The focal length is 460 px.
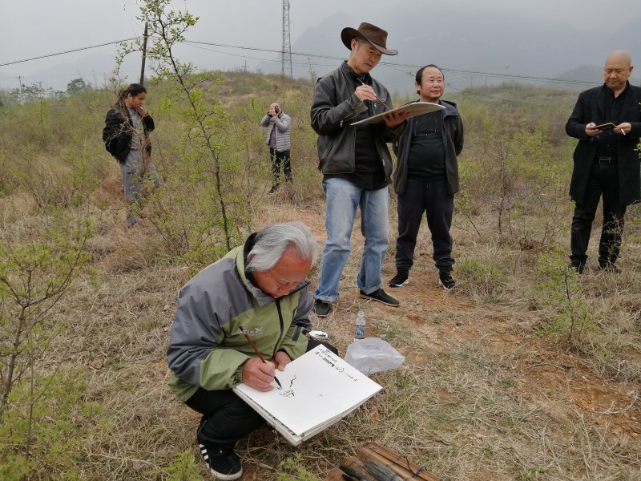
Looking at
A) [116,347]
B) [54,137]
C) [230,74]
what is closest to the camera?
[116,347]

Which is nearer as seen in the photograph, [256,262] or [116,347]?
[256,262]

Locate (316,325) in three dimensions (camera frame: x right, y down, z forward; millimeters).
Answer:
(-24, 579, 3129)

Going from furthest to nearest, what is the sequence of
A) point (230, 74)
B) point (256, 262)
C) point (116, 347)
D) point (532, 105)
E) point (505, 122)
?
point (230, 74) → point (532, 105) → point (505, 122) → point (116, 347) → point (256, 262)

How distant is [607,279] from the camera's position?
3613 mm

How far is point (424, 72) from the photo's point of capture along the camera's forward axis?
3.45 meters

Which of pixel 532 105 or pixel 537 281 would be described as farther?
pixel 532 105

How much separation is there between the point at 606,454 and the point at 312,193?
17.9ft

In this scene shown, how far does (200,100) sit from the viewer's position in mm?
2883

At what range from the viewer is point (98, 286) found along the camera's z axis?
1.91m

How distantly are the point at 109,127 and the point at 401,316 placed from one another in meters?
3.48

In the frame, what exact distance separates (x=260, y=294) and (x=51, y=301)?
86.4 inches

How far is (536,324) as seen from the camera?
3.17 m

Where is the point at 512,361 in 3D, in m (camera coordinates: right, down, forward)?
(1.16, 0.73, 2.79)

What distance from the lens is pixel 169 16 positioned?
273 centimetres

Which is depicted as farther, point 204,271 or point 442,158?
point 442,158

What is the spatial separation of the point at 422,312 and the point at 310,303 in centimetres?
148

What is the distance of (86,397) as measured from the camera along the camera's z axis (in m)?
2.35

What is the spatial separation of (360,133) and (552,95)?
24.8 meters

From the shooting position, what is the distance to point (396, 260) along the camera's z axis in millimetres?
3869

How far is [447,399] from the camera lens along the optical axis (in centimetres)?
242

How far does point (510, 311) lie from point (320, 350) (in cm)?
187

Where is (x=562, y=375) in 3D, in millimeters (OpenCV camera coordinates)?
(1386, 775, 2645)
